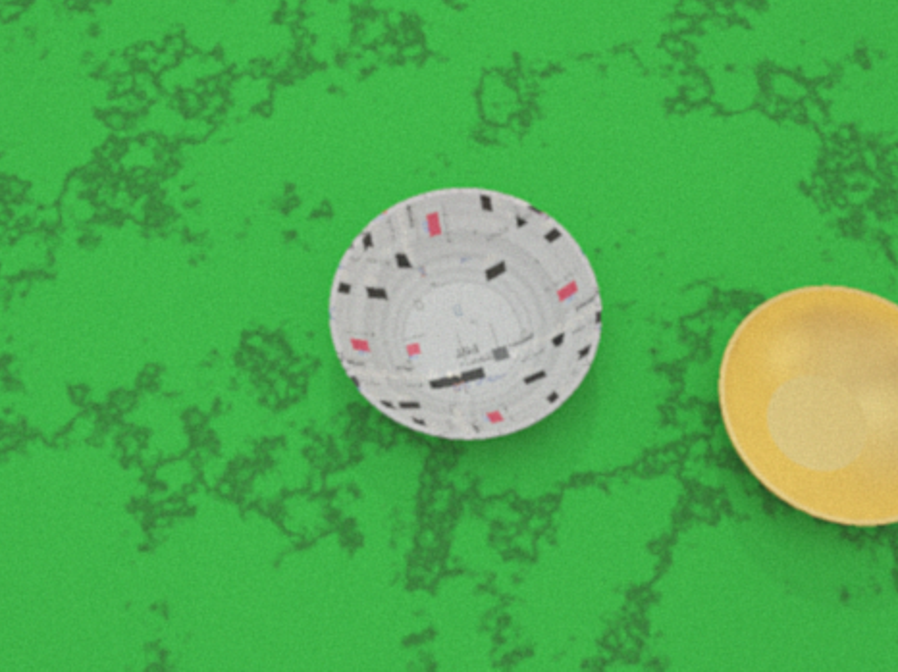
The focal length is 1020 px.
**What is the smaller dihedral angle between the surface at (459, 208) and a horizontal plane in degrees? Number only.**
51

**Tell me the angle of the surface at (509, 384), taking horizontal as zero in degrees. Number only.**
45

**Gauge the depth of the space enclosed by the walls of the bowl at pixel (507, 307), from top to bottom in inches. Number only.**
1.2

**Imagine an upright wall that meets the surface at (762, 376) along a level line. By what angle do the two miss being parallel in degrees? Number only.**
50

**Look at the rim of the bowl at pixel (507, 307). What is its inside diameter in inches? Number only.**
4.0

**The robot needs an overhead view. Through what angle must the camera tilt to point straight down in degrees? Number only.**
21

